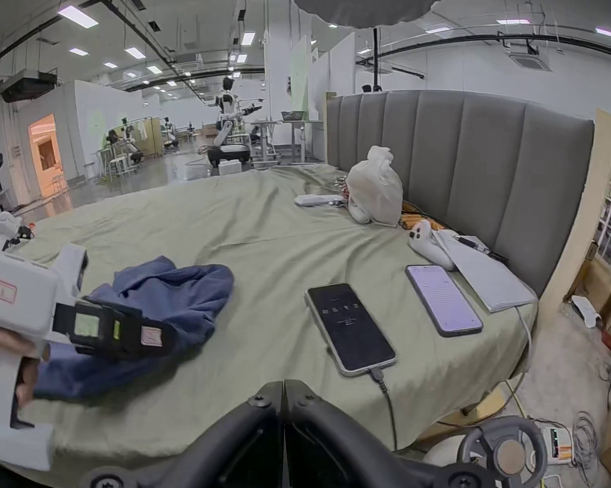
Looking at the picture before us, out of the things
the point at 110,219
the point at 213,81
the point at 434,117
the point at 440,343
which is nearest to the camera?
the point at 440,343

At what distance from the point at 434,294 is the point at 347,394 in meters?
0.229

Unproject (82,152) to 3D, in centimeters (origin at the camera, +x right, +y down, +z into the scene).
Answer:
(-560.4, -260.4, 448.4)

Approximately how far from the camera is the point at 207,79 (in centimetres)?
585.4

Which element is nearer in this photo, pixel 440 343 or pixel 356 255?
pixel 440 343

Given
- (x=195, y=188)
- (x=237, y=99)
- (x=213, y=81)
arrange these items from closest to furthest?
(x=195, y=188) → (x=237, y=99) → (x=213, y=81)

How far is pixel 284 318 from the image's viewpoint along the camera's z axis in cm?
32.2

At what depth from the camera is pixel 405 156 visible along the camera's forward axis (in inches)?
28.17

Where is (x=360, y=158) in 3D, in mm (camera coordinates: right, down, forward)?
(218, -341, 955)

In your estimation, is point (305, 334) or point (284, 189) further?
point (284, 189)

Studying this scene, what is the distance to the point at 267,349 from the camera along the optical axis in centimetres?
27.5

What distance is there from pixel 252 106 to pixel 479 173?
161.54 inches

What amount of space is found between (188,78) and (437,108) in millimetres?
7670

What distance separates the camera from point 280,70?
503.3 centimetres

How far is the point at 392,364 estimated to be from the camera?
0.844ft

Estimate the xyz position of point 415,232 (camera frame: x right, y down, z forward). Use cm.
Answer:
(23.4, -2.8, 50.6)

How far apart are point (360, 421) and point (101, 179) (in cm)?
678.0

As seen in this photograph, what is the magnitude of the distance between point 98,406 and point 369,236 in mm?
556

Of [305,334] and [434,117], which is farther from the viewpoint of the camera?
[434,117]

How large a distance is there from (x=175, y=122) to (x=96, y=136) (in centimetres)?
228.0

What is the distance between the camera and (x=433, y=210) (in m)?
0.650

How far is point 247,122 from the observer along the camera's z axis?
426.8cm

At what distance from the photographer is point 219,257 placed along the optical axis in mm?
459
